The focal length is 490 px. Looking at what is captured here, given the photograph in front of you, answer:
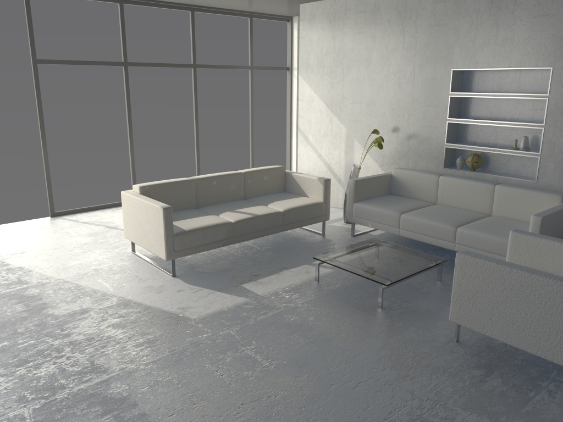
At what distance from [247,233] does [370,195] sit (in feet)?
4.78

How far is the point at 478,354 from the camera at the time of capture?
113 inches

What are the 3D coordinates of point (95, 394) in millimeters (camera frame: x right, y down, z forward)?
(-945, 931, 2476)

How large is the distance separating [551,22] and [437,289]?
2.42m

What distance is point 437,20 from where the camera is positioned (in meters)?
4.81

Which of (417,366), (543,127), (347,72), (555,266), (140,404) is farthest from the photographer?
(347,72)

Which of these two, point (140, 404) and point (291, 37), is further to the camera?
point (291, 37)

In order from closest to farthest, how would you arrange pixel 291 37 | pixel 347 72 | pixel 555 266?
pixel 555 266
pixel 347 72
pixel 291 37

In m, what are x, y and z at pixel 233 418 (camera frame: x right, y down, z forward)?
(-0.22, 0.98, 2.30)

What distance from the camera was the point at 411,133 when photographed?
5248 millimetres

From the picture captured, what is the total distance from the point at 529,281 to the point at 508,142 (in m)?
2.57

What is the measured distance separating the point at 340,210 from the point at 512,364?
11.4 ft

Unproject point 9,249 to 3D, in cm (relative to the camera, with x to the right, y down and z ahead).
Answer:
(-257, 36, 461)

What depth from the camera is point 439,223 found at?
4222 millimetres

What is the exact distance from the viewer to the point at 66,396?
2452 mm

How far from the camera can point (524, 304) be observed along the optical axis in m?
2.55

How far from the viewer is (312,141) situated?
21.1 feet

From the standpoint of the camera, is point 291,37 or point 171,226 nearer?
point 171,226

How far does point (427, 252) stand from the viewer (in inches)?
180

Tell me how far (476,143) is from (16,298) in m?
4.35

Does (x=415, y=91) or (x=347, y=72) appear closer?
(x=415, y=91)

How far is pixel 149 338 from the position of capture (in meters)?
3.01

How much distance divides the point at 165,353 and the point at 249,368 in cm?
52
